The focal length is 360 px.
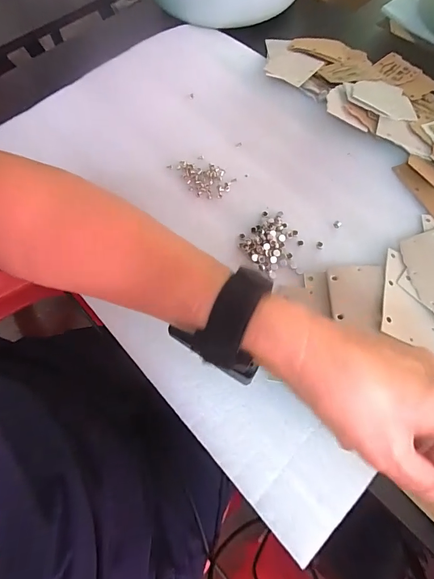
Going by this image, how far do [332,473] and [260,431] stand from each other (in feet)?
0.192

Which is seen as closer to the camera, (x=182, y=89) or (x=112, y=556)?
(x=112, y=556)

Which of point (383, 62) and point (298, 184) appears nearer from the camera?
point (298, 184)

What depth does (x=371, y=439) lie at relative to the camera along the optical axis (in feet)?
0.627

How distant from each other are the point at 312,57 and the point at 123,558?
580 millimetres

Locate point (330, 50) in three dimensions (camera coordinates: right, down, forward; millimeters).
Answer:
(158, -333, 453)

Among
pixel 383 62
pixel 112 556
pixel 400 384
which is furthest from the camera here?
pixel 383 62

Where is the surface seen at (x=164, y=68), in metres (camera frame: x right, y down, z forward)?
(-0.067, -0.288, 0.436)

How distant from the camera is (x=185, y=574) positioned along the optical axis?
379 mm

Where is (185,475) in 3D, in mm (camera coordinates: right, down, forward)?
(-31, 187, 401)

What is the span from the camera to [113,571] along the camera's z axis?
1.017 ft

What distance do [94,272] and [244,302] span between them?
0.095m

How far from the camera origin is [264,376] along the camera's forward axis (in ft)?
0.990

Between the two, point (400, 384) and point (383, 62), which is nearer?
point (400, 384)

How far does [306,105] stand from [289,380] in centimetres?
35.2

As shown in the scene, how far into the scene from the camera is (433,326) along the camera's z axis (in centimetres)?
30.6

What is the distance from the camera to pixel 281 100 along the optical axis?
0.410 m

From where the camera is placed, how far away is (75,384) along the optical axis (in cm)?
40.0

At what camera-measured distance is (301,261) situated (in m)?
0.340

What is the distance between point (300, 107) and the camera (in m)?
0.405

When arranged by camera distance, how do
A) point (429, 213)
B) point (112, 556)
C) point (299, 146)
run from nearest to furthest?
point (112, 556)
point (429, 213)
point (299, 146)

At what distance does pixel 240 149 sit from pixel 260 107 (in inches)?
2.84

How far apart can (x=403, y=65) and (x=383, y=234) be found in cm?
28.6
